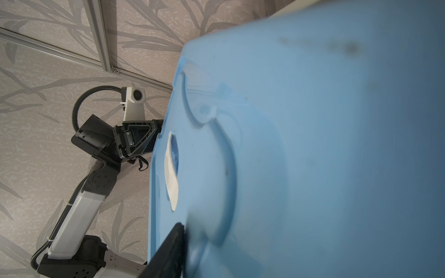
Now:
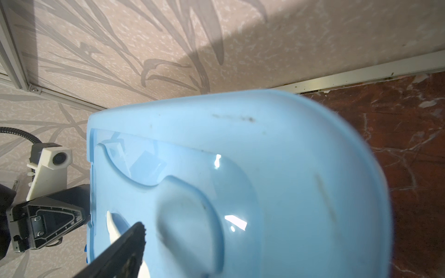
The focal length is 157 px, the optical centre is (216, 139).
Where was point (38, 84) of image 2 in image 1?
[117, 66]
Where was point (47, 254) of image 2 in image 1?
[134, 205]
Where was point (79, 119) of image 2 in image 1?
[147, 95]
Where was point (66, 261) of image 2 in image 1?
[147, 212]
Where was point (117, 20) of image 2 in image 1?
out of view
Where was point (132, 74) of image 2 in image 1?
[192, 29]
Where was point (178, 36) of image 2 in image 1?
out of view
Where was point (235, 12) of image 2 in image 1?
out of view
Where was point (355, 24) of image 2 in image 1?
out of view
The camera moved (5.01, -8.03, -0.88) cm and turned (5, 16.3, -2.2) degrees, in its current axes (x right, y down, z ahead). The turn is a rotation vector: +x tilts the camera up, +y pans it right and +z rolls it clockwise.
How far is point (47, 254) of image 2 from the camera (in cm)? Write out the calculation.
In image 1: (134, 205)
Lens distortion: small, but non-square pixels can throw off triangulation
Estimated depth ≈ 65.9 cm
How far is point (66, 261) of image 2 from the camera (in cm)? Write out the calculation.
In image 1: (147, 212)
Lens distortion: small, but non-square pixels can throw off triangulation
Estimated depth ≈ 70.1 cm
